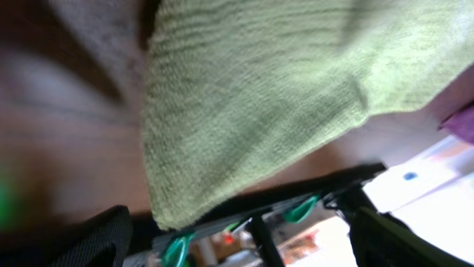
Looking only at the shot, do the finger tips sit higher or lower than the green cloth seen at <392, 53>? lower
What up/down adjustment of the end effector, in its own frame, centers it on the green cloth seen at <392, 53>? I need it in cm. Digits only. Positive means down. -5.0
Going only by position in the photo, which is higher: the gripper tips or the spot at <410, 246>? the gripper tips
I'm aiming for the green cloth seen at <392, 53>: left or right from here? right
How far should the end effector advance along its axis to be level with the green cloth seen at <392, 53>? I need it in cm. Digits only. 9.8
